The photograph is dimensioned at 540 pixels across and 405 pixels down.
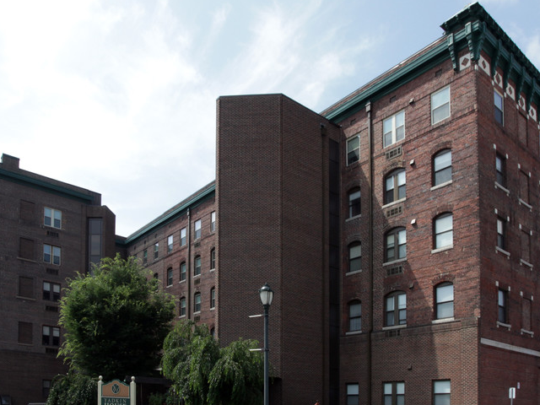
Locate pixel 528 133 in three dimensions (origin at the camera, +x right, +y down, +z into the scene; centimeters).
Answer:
(1450, -384, 3762)

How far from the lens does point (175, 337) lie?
30534mm

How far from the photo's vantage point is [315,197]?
124 ft

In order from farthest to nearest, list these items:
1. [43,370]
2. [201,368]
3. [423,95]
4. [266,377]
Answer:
[43,370] > [423,95] > [201,368] > [266,377]

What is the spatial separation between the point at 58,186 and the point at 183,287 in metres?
13.7

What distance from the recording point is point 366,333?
3546 cm

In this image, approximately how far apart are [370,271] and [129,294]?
45.1ft

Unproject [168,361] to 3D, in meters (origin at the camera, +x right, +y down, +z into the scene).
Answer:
(-4.61, 7.21, 29.66)

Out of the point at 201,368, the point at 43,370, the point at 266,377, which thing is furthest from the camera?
the point at 43,370

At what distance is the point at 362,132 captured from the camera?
127ft

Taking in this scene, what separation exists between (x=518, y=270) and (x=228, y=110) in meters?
17.5

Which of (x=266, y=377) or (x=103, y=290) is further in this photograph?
(x=103, y=290)

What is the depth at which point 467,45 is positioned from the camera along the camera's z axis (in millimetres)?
32652

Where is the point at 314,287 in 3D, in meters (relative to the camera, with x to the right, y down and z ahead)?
(2.44, 4.68, 36.42)

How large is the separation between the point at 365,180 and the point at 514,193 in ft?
26.0

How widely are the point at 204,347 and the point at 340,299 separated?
11979 millimetres

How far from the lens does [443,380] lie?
30833mm

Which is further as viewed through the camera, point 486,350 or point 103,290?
point 103,290

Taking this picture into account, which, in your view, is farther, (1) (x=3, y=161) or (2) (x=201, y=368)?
(1) (x=3, y=161)

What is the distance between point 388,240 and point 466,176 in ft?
19.4

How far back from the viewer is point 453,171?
107 ft

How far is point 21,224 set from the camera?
171 ft

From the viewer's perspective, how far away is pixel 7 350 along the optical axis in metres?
48.7
